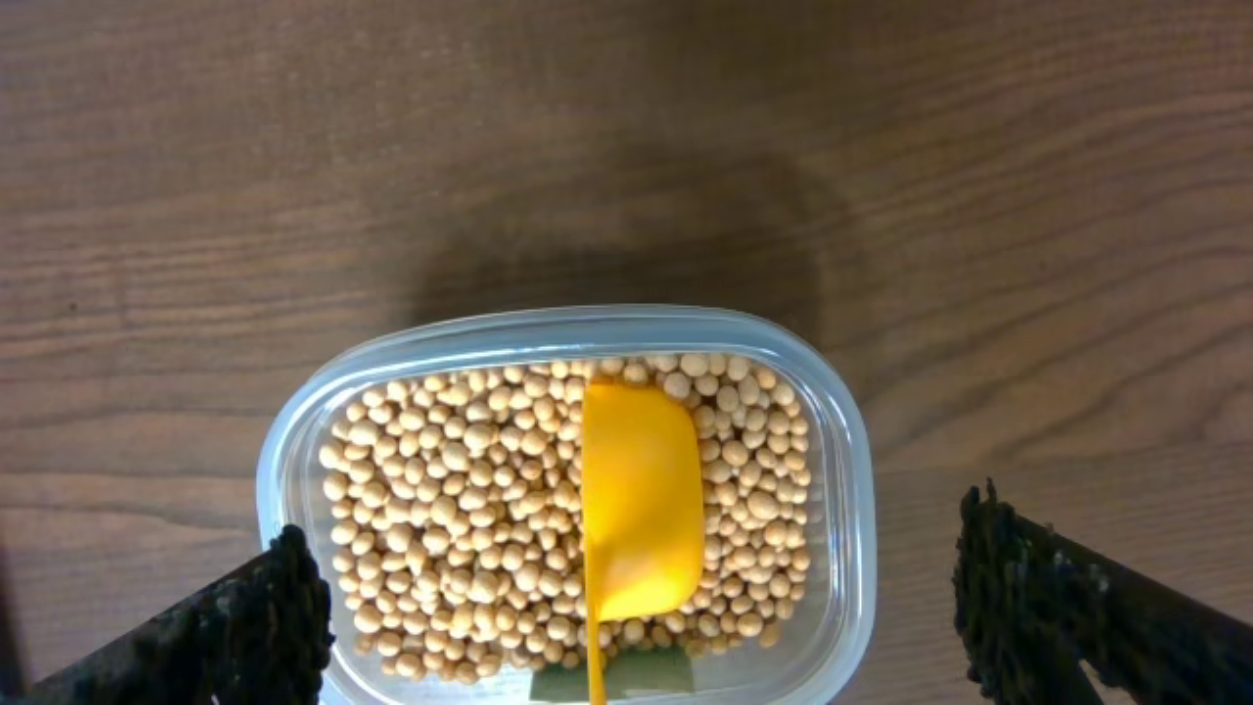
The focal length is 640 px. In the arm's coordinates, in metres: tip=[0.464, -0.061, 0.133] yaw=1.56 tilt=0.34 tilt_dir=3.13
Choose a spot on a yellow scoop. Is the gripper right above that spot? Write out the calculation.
Yellow scoop: at (641, 457)
Going straight down, the gripper lands at: (621, 461)
Error right in the image ≈ 0.005 m
Error up in the image ≈ 0.001 m
Image right, in the arm's axes = (cos(yaw), sin(yaw)) = (cos(1.56), sin(1.56)) = (0.011, 1.000)
Image up, in the arm's axes = (-sin(yaw), cos(yaw)) = (-1.000, 0.011)
Move = error right * image right + error up * image up = 0.005 * (0.011, 1.000) + 0.001 * (-1.000, 0.011) = (-0.001, 0.005) m
Goal = tip + move = (0.464, -0.061) + (-0.001, 0.005) = (0.463, -0.056) m
Length of the move = sqrt((-0.001)^2 + 0.005^2) = 0.005 m
Lined up (within 0.02 m)? 0.005 < 0.02, so yes
